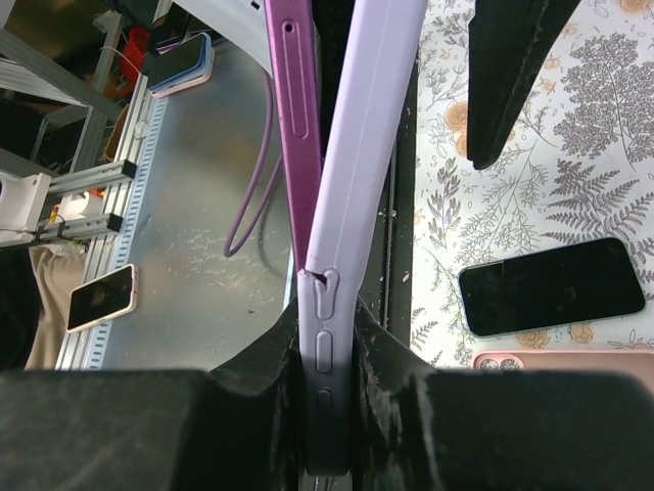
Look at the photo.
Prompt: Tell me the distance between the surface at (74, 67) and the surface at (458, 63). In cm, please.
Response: Around 290.1 centimeters

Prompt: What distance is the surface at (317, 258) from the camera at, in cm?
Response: Around 8.0 centimeters

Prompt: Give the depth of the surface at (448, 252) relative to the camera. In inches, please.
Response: Around 16.8 inches

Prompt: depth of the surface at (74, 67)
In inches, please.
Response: Around 100.4 inches

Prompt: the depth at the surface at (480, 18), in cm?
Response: Around 14.5 centimeters

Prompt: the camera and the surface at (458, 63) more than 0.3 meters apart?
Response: Yes

